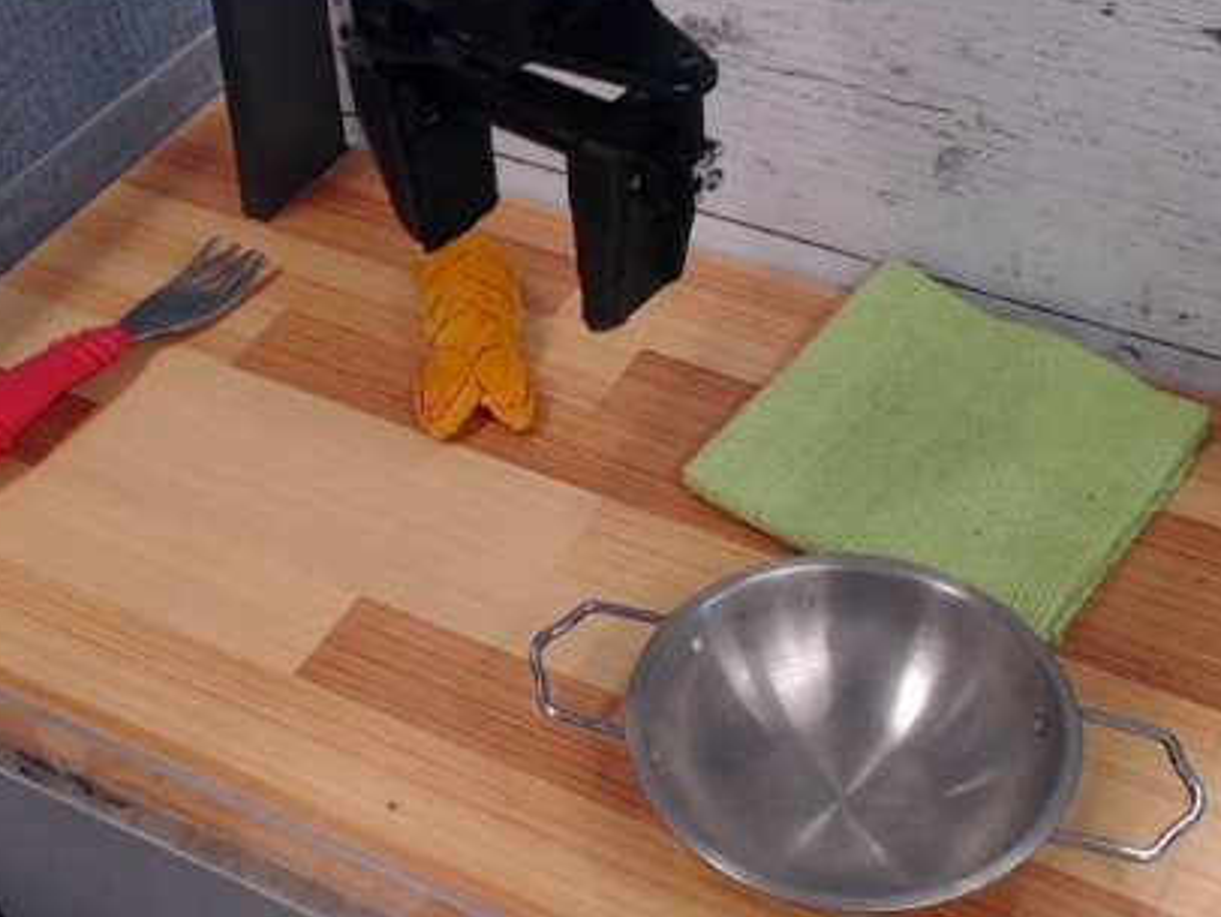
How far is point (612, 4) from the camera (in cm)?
37.2
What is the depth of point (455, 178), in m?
0.428
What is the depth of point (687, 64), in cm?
35.4
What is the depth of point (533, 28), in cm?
36.4
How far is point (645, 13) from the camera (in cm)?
36.9
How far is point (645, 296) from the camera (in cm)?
40.5
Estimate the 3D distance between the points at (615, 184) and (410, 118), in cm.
6.6
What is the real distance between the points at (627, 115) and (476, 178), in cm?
7.8
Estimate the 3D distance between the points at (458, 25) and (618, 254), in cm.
5.6
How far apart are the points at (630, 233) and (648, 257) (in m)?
0.025
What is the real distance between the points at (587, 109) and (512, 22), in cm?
2.6
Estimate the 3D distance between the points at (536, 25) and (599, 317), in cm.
6.5
